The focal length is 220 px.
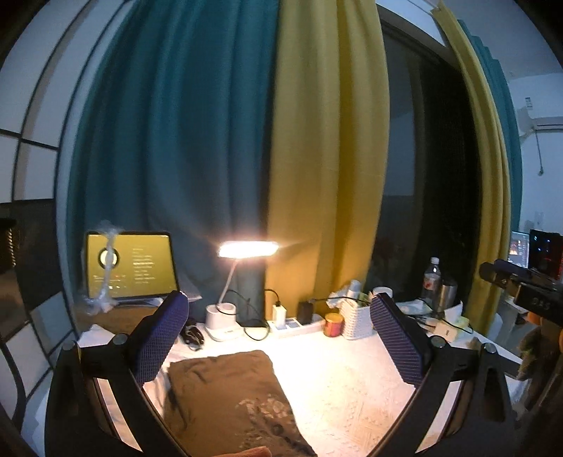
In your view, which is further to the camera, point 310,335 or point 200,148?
point 310,335

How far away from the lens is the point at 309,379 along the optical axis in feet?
1.323

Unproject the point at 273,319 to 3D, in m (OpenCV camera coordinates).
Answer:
(-0.017, 0.256, 0.605)

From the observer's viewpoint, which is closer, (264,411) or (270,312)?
(264,411)

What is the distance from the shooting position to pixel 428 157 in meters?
0.948

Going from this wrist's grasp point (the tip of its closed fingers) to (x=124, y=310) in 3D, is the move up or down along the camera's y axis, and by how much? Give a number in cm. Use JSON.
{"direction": "down", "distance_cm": 13.3}

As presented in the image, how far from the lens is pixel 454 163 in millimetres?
840

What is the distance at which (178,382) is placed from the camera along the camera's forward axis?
0.298 metres

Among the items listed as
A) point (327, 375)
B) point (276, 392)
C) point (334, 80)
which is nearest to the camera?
point (276, 392)

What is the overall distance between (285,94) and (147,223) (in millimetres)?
499

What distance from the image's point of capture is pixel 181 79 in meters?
0.416

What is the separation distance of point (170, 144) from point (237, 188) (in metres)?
0.209

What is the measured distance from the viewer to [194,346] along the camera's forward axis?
0.468m

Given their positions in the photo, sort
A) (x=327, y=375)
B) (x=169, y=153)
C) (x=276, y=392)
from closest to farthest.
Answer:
1. (x=276, y=392)
2. (x=327, y=375)
3. (x=169, y=153)

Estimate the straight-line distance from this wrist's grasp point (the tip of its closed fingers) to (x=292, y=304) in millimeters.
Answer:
537

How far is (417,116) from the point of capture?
0.953m

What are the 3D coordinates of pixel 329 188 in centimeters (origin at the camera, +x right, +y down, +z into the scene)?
(14.1, -12.2, 59.2)

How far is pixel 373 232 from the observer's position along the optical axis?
583 mm

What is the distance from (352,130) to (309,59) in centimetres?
25.6

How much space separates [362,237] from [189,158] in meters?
0.509

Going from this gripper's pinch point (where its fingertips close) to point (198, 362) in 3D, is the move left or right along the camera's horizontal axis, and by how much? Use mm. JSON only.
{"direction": "left", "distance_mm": 169}

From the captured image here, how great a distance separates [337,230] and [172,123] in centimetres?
55.6

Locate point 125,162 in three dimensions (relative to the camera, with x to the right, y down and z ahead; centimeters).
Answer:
(-40.0, -18.2, 43.8)

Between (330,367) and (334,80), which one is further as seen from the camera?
(334,80)

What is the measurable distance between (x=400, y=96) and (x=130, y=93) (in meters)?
1.300

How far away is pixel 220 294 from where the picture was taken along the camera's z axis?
0.580 meters

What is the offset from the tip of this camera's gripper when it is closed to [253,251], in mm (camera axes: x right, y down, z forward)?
(-59, 7, 348)
